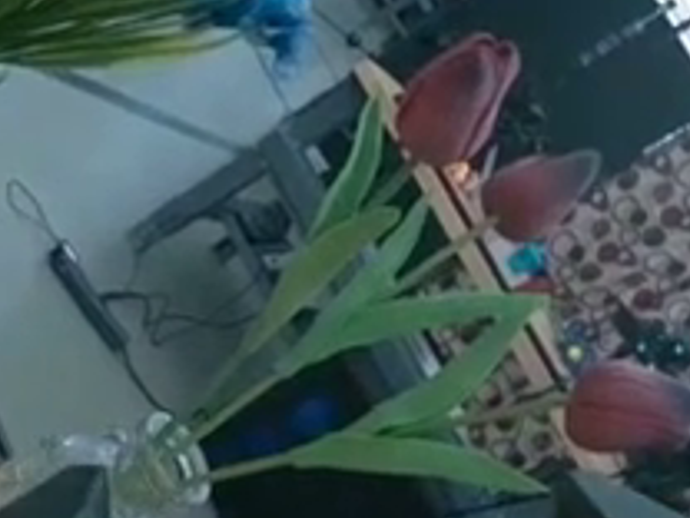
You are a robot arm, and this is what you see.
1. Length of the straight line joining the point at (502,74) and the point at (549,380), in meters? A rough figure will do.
around 2.3 m
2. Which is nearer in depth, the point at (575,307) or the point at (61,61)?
the point at (61,61)
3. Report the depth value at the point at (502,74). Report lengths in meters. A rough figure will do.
around 0.4 m
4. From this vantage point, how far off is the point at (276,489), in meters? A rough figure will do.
around 2.5 m
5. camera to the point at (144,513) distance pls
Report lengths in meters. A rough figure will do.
around 0.5 m
